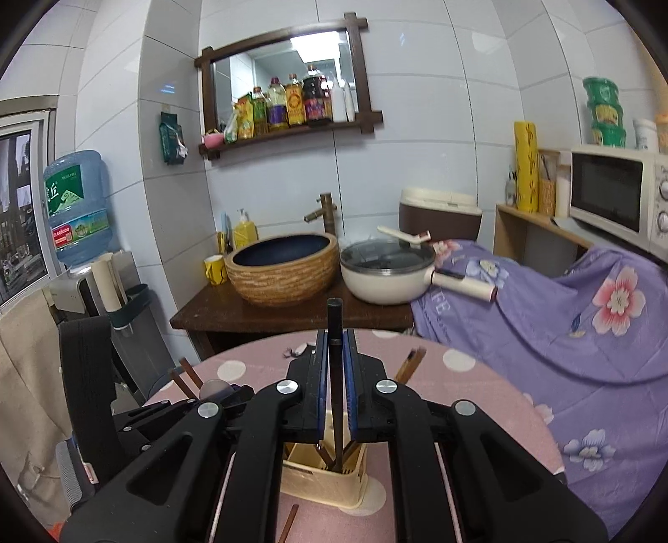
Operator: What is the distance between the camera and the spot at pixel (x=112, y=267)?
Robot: roughly 55.9 cm
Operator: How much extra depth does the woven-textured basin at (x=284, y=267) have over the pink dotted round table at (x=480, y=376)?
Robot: roughly 27.9 cm
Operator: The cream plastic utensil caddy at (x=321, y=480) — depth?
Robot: roughly 18.1 cm
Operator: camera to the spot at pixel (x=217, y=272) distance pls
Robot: roughly 98.3 cm
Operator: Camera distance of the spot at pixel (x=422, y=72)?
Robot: roughly 77.1 cm
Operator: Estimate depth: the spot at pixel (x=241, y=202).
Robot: roughly 104.9 cm
